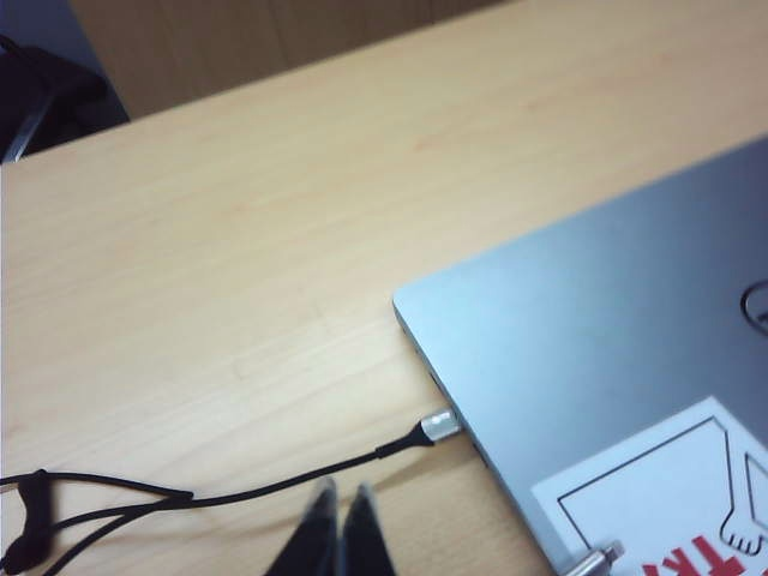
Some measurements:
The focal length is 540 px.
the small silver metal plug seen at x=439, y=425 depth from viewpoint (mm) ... 254
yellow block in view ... no
